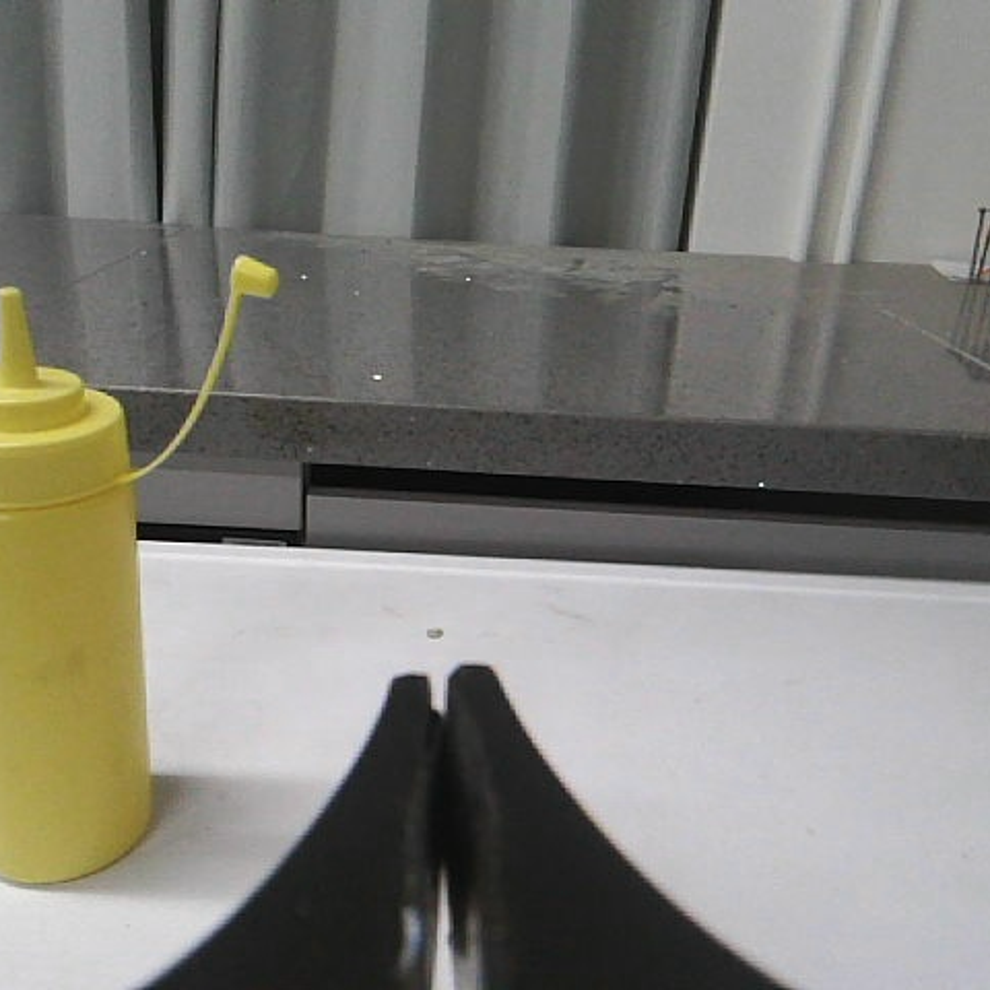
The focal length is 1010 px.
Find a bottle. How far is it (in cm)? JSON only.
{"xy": [27, 500], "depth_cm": 29.9}
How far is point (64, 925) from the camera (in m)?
0.335
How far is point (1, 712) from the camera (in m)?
0.322
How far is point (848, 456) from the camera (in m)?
0.567
